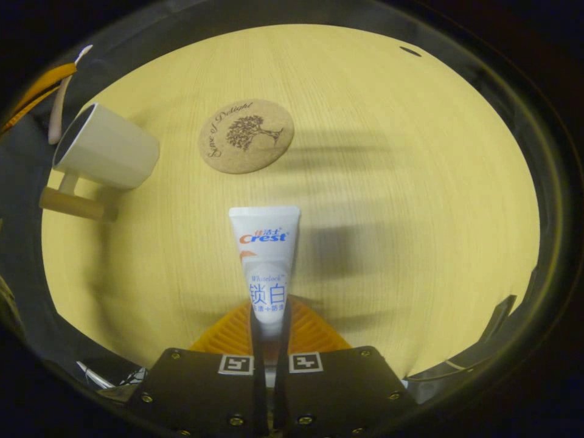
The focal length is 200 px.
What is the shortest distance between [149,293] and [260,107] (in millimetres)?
240

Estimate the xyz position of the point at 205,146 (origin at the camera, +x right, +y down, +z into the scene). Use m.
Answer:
(-0.077, -0.080, 0.164)

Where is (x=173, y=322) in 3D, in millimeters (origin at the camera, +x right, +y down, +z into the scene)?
(-115, 115, 147)

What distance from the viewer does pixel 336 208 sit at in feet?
0.501

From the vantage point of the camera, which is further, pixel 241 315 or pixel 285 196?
pixel 285 196

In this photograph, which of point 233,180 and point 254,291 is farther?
point 233,180

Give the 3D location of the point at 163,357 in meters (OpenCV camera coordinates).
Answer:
(-0.052, 0.066, 0.051)

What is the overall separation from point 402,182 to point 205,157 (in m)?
0.174

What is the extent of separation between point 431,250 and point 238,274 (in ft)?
0.548

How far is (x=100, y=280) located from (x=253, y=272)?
247 mm

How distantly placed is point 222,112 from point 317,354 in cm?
22.8

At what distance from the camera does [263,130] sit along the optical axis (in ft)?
0.531

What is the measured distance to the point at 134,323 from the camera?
0.150 m

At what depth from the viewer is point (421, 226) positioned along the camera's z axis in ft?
0.477

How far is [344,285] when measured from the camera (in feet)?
0.471

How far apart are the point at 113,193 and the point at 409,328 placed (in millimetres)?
368

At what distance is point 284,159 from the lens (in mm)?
162

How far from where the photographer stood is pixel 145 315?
15.0cm

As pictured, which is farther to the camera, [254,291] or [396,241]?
[396,241]

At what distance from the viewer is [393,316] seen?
0.444 ft

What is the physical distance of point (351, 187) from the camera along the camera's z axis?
6.07 inches
